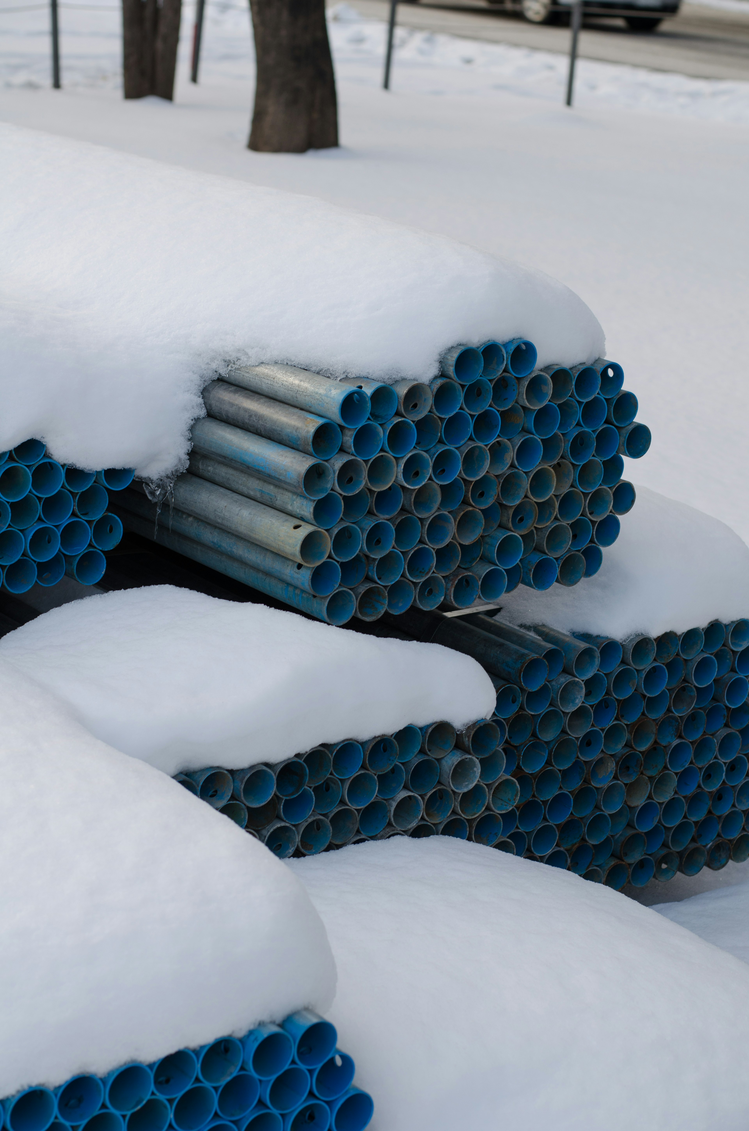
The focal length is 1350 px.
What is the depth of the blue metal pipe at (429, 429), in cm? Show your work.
Opposite edges: (428, 413), (428, 449)
Physical span ≈ 9.5 cm
Apparent span = 449 − 413 = 36 px
Distance from the camera = focal length × physical span / apparent span = 1350 × 9.5 / 36 = 356.2 cm
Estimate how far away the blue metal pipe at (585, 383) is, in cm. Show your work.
Opposite edges: (583, 364), (583, 402)
Physical span ≈ 11.0 cm
Apparent span = 402 − 364 = 38 px
Distance from the camera = focal length × physical span / apparent span = 1350 × 11.0 / 38 = 390.8 cm
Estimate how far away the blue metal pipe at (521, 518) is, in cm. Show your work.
Opposite edges: (500, 516), (537, 515)
Physical span ≈ 10.5 cm
Apparent span = √((537 − 500)² + (516 − 515)²) = 37 px
Distance from the camera = focal length × physical span / apparent span = 1350 × 10.5 / 37 = 383.1 cm
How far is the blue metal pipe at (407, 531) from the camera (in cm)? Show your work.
Opposite edges: (402, 511), (402, 550)
Physical span ≈ 10.5 cm
Apparent span = 550 − 511 = 39 px
Distance from the camera = focal length × physical span / apparent span = 1350 × 10.5 / 39 = 363.5 cm
